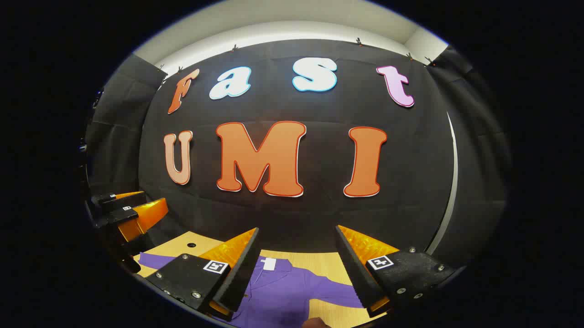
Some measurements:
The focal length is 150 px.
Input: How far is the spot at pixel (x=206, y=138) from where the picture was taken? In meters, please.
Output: ~0.524 meters
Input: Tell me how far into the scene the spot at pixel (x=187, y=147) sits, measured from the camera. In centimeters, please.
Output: ~53.4 centimeters
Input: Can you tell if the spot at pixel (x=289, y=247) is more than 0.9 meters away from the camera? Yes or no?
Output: No
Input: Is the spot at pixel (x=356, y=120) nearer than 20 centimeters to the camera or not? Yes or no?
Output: No
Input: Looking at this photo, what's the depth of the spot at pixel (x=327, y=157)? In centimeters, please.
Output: ~50.3 centimeters
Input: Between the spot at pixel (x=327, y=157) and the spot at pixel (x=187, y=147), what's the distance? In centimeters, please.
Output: ~60.9 centimeters
